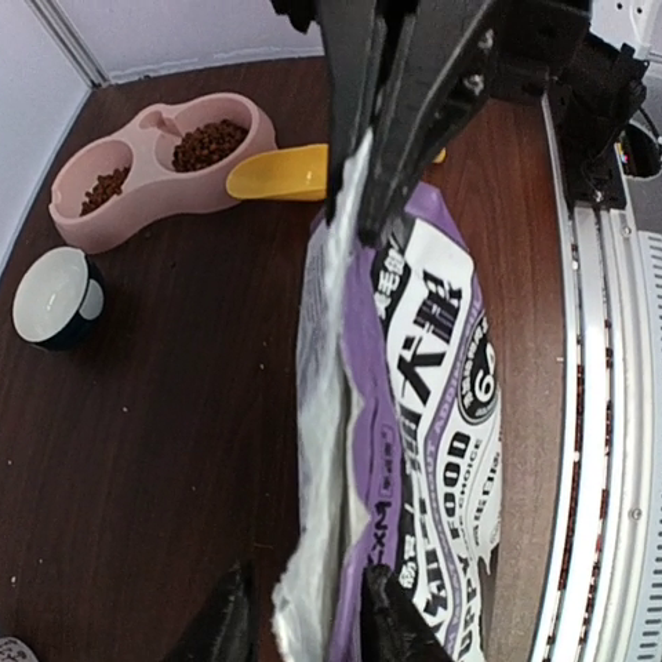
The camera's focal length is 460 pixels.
tool tip to the yellow scoop - 419 mm
